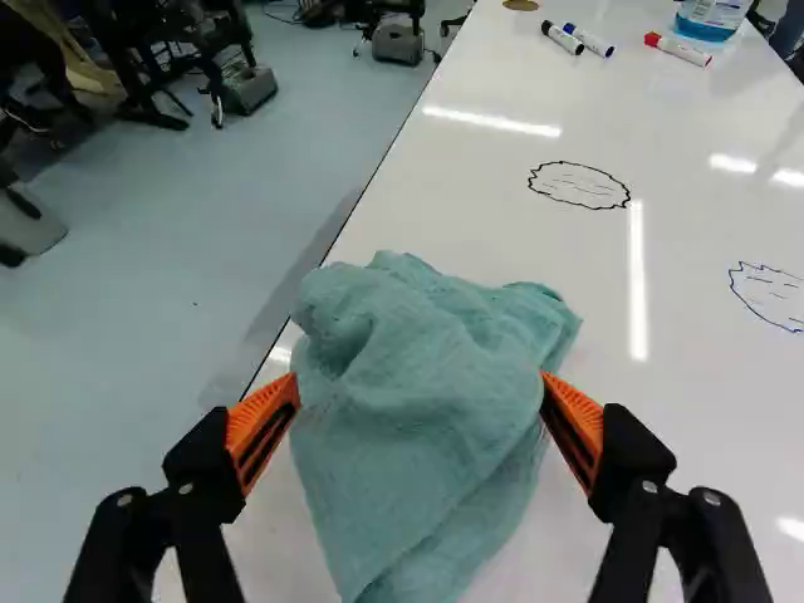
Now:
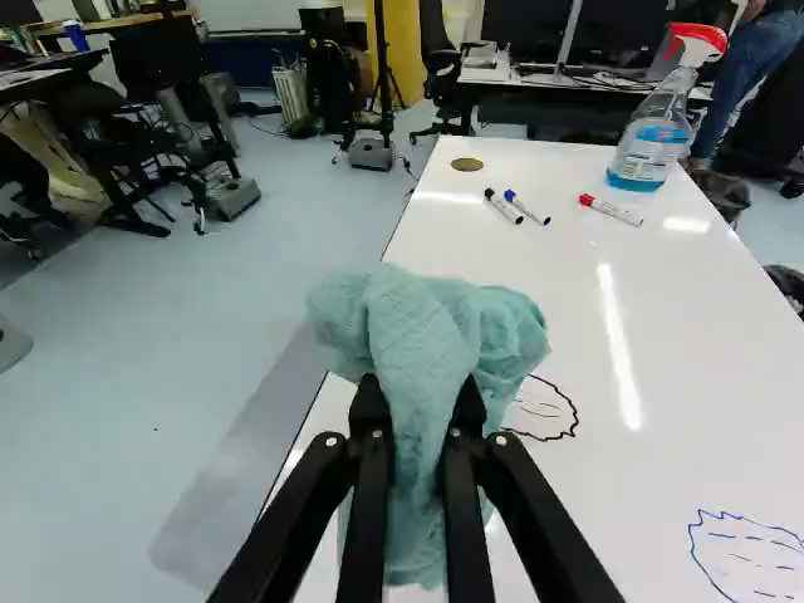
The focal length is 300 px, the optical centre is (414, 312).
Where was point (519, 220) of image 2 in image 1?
[579, 49]
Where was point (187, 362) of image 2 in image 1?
[219, 249]
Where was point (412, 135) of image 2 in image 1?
[444, 23]
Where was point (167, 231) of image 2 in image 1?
[186, 125]
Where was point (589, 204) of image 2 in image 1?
[655, 43]
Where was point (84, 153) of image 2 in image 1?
[98, 36]
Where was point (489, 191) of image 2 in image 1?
[546, 24]
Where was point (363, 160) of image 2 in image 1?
[389, 50]
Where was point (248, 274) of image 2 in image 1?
[270, 170]
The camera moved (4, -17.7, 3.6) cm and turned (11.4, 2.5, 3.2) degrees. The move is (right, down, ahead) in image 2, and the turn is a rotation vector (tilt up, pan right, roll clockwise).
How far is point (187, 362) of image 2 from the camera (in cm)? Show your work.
Same point in image 1: (219, 249)
Lens distortion: small
Corrected for the turn = (219, 249) rotated by (-11.4, -2.5, -3.2) degrees = (202, 320)
Parallax in y = 320 - 362 = -42 px
Pixels from centre = 320 - 312 = 8 px
Depth = (focal length * move down - pixels from centre * move ahead) / parallax = (300 * (-17.7) - 8 * 3.6) / (-42) = (-5310 - 28.8) / (-42) = -5338.8 / (-42) = 127.1 cm
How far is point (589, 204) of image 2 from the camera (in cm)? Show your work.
Same point in image 1: (655, 43)
Lens distortion: too large to triangulate
Depth ≈ 58.3 cm
